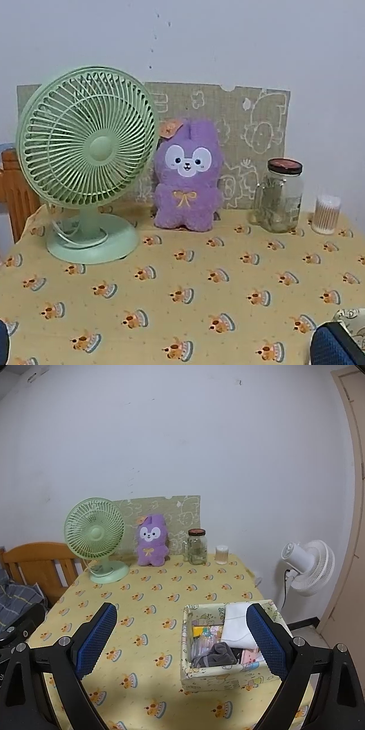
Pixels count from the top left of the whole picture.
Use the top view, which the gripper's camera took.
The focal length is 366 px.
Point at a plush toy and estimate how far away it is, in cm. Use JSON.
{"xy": [188, 180], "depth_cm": 70.0}
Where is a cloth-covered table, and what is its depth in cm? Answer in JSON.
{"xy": [182, 335], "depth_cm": 45.6}
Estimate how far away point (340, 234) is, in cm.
71.9
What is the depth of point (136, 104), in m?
0.514
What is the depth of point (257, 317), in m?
0.486
